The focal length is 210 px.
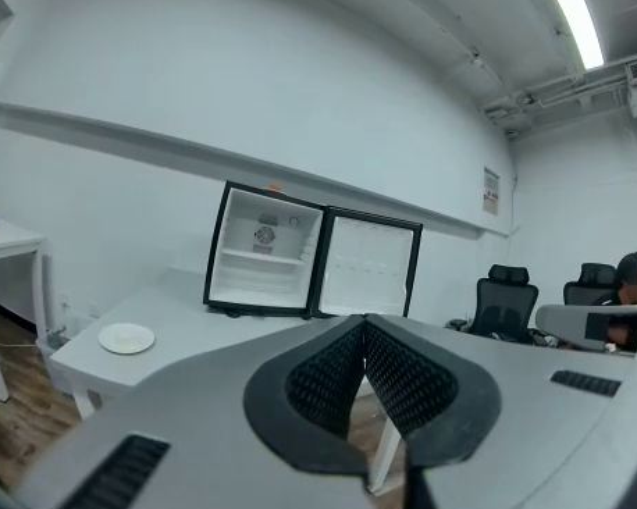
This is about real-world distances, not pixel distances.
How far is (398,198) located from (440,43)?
5.399 feet

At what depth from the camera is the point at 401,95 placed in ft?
4.353

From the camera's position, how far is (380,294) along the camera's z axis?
2.736ft

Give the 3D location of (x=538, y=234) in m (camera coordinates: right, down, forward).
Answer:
(2.682, -0.123, 1.725)

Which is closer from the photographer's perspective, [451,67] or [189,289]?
[189,289]

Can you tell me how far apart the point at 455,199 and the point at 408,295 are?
1.424 m

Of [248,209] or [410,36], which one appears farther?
[410,36]

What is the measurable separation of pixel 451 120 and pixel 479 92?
0.780 m

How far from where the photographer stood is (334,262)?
83.8cm

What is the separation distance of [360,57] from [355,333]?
1914 mm

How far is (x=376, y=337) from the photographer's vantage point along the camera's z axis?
0.100 meters

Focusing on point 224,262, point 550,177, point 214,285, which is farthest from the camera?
point 550,177

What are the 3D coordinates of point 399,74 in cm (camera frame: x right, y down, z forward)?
(64.6, -154.5, 129.7)

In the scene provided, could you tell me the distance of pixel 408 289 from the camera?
80.4 cm

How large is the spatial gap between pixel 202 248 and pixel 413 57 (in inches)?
94.78

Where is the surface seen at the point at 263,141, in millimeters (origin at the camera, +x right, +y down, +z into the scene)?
(-340, -640, 1110)

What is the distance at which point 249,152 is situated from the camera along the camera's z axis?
110.1 cm

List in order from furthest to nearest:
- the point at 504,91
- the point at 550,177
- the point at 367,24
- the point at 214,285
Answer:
the point at 550,177, the point at 504,91, the point at 367,24, the point at 214,285

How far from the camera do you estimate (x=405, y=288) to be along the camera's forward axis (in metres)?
0.805

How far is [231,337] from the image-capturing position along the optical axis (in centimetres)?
66.3

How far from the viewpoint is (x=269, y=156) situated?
1.136 meters

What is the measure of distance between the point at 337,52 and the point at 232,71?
0.787 m
